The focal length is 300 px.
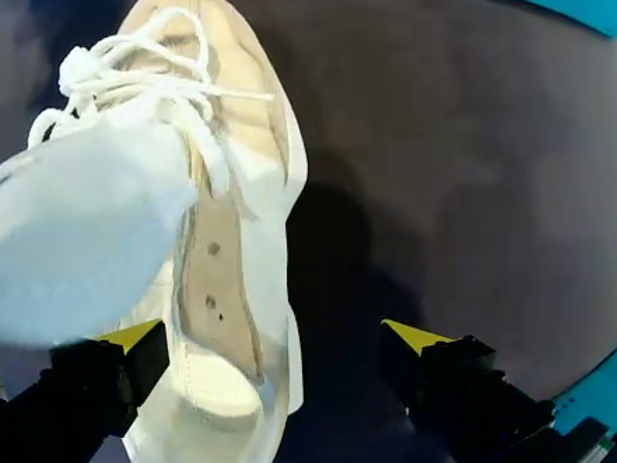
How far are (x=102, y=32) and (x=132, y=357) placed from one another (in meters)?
0.261

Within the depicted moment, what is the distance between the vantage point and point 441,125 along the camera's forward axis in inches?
6.90

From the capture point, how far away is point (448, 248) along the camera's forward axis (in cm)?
18.1

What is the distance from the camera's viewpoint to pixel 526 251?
182 millimetres

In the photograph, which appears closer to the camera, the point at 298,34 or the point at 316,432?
the point at 298,34

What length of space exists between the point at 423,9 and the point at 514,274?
0.700 feet

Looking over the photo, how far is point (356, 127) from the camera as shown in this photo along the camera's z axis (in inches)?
6.88

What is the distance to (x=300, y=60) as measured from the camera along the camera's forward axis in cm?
17.1

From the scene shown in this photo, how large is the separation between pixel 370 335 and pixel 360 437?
9.6 centimetres

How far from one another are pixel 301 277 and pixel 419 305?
8.2 centimetres

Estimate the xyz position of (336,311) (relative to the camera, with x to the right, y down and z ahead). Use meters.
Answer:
(0.019, 0.051, 0.183)

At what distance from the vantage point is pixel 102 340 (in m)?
0.071

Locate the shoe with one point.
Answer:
[214,295]

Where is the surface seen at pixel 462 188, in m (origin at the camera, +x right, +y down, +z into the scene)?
(0.105, -0.028, 0.178)

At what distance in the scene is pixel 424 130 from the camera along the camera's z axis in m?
0.175

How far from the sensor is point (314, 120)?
0.174 m

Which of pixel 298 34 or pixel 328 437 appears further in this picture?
pixel 328 437
